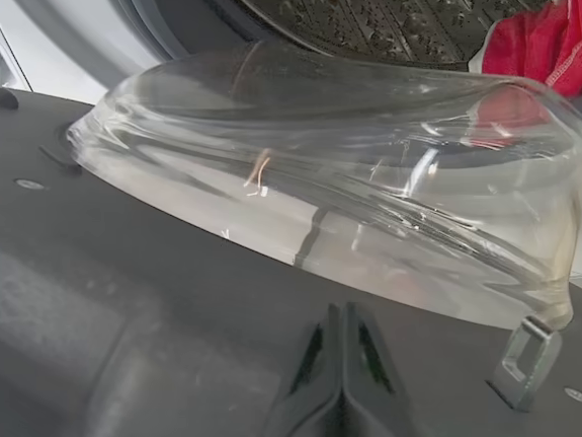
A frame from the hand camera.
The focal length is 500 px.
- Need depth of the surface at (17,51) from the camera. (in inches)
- The surface at (17,51) sits about 17.0in away.
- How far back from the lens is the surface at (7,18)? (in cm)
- It's 37.3cm away.
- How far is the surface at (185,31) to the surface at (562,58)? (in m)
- That's roughly 0.258m.
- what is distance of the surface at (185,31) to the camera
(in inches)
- Approximately 14.1in.
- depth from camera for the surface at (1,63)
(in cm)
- It's roughly 47.4cm from the lens.
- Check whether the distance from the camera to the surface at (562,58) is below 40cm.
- yes
